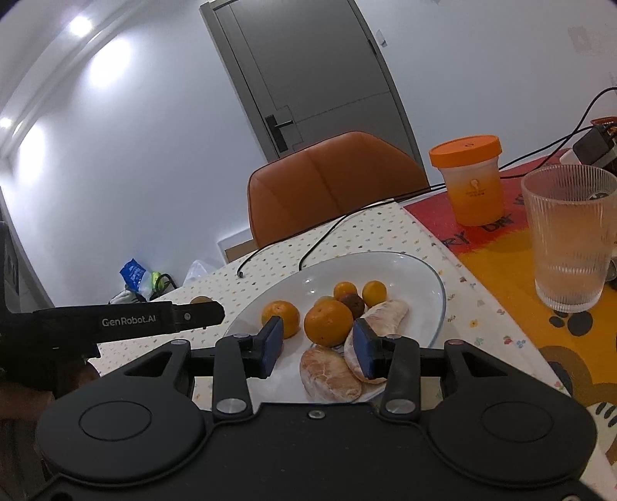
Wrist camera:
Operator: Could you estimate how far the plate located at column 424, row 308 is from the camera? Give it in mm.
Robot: about 219 millimeters
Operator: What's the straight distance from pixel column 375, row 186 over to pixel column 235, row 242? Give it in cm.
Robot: about 126.4 centimeters
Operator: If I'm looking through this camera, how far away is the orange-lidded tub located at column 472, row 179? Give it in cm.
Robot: about 31.4 centimeters
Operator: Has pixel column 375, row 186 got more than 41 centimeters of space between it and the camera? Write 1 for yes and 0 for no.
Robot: 1
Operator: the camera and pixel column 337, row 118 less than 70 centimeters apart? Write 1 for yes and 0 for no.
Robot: 0
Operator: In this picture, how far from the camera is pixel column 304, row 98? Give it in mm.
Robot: about 1520 millimeters
